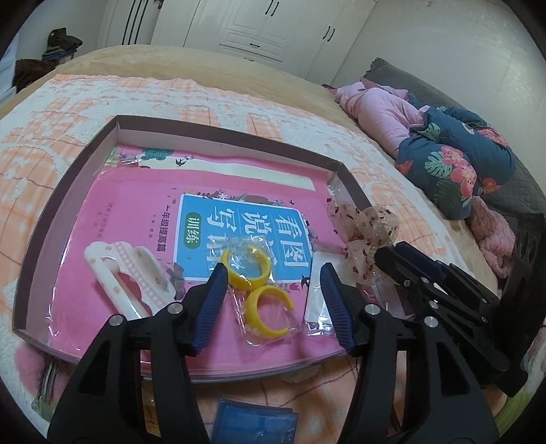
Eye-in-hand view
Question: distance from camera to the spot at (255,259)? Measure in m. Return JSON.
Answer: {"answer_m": 0.154}

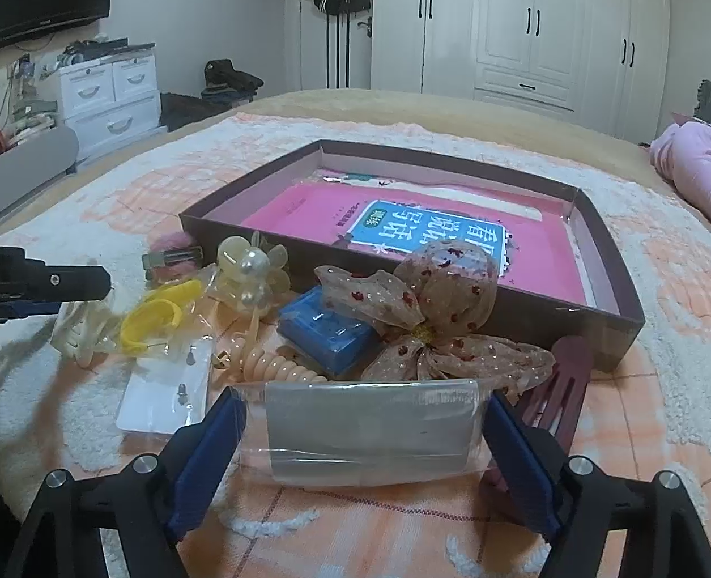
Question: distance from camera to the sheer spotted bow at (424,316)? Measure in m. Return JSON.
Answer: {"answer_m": 0.154}

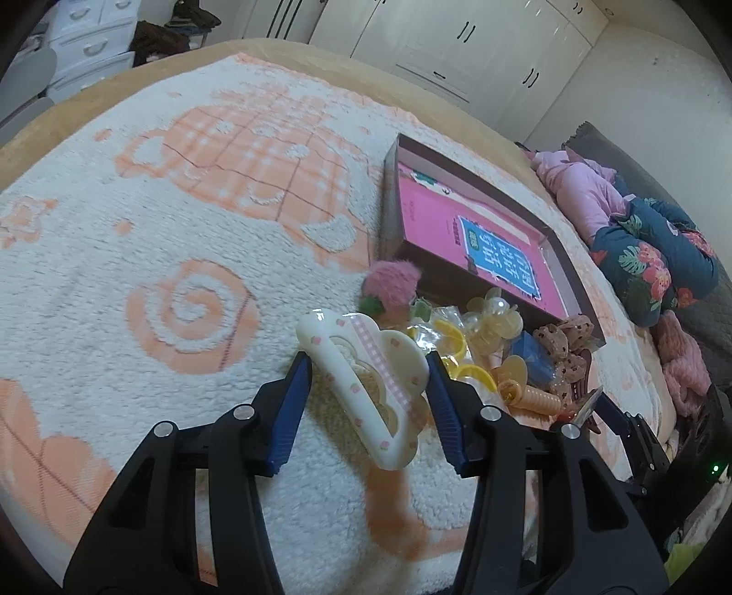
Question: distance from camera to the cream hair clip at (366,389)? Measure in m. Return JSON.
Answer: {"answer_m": 0.103}

